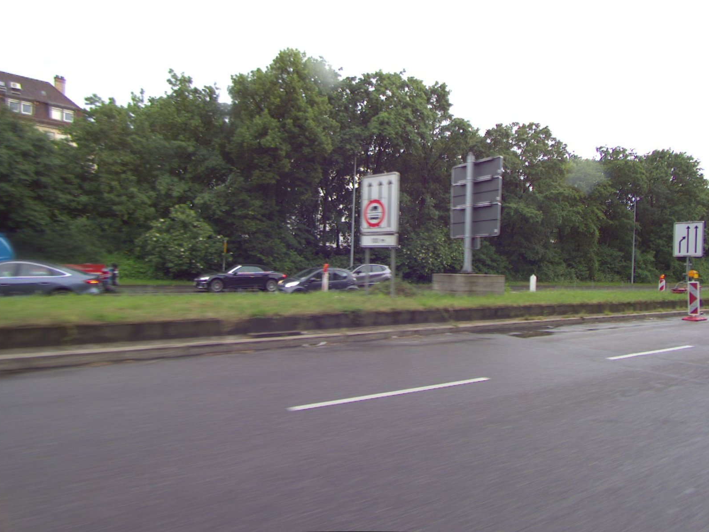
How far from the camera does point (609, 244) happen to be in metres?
54.8

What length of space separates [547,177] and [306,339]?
37.5 meters

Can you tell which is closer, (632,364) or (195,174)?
(632,364)

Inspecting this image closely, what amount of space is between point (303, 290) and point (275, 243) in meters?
17.3

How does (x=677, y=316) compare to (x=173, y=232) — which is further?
(x=173, y=232)

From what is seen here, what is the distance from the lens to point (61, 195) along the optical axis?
86.3 feet

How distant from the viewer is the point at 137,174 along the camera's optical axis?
108 feet

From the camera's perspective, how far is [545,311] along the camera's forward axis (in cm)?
1318

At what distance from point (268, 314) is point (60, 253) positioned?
11379 millimetres

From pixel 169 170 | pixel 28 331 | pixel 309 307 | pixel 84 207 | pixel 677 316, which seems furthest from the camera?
pixel 169 170

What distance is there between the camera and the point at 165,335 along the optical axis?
7870 millimetres

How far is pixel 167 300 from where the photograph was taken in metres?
10.5

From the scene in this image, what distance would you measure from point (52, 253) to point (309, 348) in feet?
41.6

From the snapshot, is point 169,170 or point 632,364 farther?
point 169,170

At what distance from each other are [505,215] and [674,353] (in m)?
33.6

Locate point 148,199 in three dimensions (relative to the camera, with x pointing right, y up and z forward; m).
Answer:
(-13.47, 4.15, 28.70)

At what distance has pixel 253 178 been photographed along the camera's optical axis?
28.2m

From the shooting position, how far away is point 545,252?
146ft

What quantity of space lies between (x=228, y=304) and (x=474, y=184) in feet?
30.1

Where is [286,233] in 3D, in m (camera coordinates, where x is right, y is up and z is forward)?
(-4.92, 2.26, 31.93)

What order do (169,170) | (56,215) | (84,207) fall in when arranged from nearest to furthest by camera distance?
1. (56,215)
2. (84,207)
3. (169,170)

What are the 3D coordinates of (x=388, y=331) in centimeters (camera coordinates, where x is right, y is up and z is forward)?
(75, -139, 961)

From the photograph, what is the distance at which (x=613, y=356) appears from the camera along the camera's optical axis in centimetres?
776
